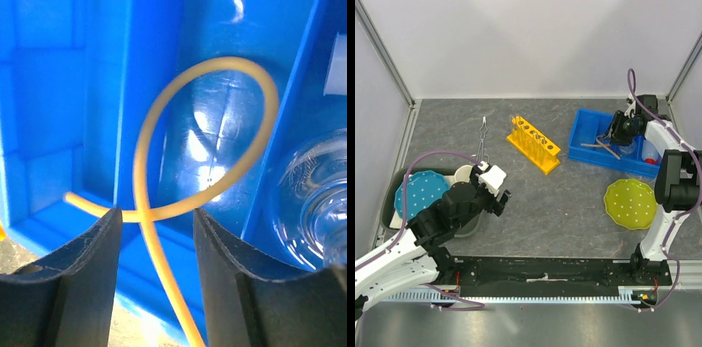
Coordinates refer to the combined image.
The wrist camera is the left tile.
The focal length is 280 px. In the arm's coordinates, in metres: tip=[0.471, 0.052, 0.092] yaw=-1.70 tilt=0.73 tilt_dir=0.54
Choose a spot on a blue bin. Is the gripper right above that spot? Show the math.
Blue bin: at (39, 87)
Spot straight below the gripper: (206, 175)
Error right in the picture ≈ -0.109 m
Error up in the picture ≈ 0.063 m
Picture right, in the arm's axes = (cos(yaw), sin(yaw)) = (cos(-1.70), sin(-1.70)) = (-0.129, -0.992)
Picture up, in the arm's axes = (-sin(yaw), cos(yaw)) = (0.992, -0.129)
Move = error right · picture right + error up · picture up = -0.109 · (-0.129, -0.992) + 0.063 · (0.992, -0.129) = (0.077, 0.100) m
Target = tip + move = (0.471, 0.052) + (0.077, 0.100) = (0.548, 0.152) m
Distance to move = √(0.077² + 0.100²) = 0.126 m
Lined up (within 0.02 m)? 0.126 ≥ 0.02, so no
